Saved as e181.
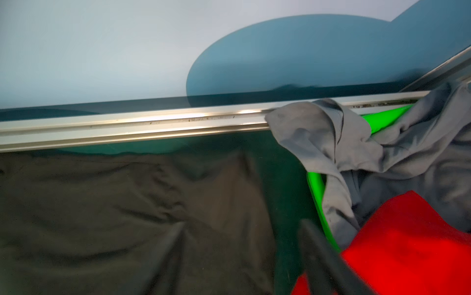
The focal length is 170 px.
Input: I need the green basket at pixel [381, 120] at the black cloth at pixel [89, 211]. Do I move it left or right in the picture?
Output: Left
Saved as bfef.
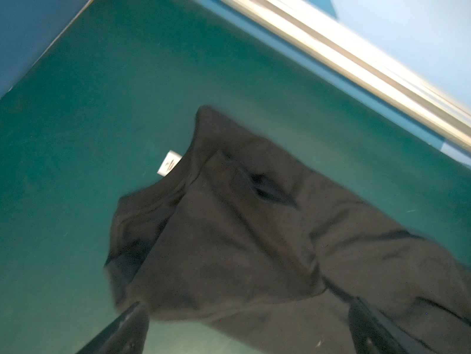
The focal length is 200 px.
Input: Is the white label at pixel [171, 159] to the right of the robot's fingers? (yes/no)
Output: No
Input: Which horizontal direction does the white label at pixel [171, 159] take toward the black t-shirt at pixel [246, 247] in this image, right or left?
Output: Right
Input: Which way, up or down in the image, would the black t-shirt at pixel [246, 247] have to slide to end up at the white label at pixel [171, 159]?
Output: Up
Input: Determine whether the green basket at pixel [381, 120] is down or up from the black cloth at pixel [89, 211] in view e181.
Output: Up
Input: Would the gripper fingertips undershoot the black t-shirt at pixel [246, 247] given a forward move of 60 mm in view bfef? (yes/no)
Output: Yes
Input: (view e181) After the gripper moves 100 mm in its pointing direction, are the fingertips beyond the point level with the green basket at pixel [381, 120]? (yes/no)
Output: No
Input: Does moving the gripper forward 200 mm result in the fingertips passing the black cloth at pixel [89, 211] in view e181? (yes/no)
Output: Yes
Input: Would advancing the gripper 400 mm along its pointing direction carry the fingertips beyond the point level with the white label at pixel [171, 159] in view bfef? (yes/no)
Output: Yes
